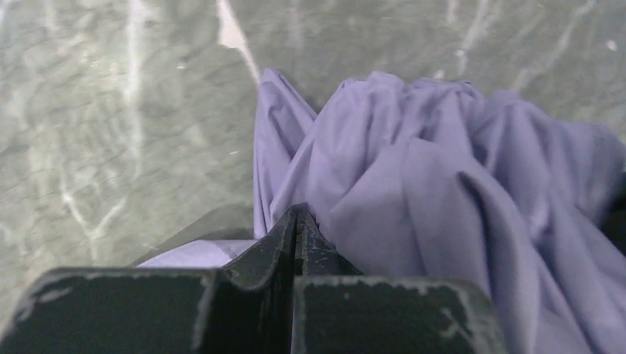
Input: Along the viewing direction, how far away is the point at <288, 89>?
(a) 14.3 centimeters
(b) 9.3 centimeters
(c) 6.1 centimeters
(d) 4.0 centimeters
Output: a
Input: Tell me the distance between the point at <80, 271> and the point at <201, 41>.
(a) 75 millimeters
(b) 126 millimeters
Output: b
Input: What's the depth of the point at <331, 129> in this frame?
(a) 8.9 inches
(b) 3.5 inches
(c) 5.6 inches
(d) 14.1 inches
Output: c
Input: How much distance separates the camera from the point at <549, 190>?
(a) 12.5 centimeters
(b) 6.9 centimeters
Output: a
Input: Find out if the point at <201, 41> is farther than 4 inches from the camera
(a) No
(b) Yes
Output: b
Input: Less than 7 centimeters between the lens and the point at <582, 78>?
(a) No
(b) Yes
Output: a
